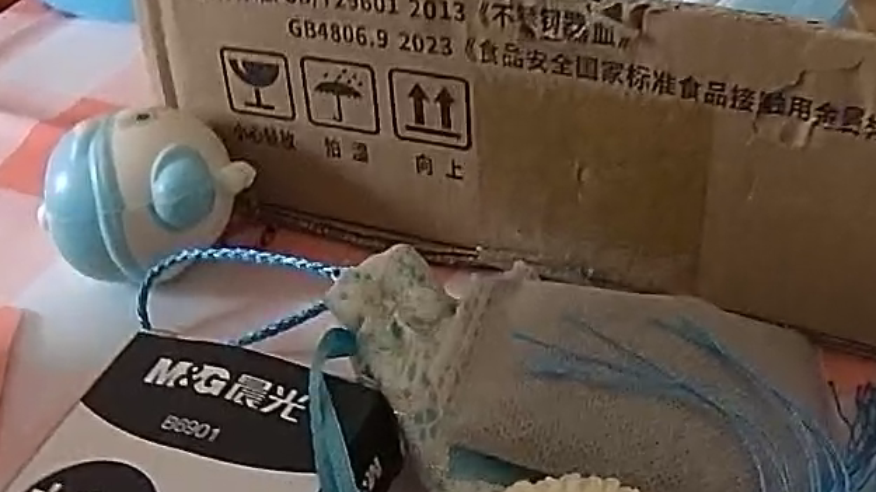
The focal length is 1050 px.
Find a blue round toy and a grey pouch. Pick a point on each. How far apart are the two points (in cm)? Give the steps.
Blue round toy: at (136, 185), depth ≈ 23.3 cm
Grey pouch: at (565, 376), depth ≈ 20.0 cm
Gap in the image plane ≈ 11.2 cm
Depth gap = 23.3 − 20.0 = 3.3 cm
Total distance = √(gap in the image plane² + depth gap²) = √(11.2² + 3.3²) = 11.7 cm
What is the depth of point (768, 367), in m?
0.215
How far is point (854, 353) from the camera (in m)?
0.249
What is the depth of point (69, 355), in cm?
24.2
